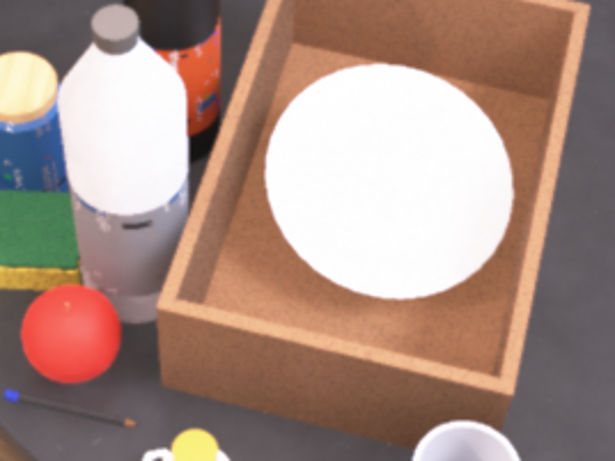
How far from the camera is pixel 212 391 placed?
115.5 centimetres

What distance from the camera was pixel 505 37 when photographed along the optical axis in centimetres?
129.5

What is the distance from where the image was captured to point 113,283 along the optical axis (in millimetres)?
1154

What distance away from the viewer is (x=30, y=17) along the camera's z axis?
1376 millimetres

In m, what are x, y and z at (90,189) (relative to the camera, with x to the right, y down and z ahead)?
(-0.154, -0.029, 1.057)

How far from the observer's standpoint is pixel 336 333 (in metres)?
1.201

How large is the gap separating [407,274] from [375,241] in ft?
0.127

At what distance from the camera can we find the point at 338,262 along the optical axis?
3.889 ft

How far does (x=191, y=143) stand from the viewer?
126.8cm

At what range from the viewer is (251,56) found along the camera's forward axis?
1.206 metres

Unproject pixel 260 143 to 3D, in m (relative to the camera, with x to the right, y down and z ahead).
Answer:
(-0.041, -0.076, 1.304)
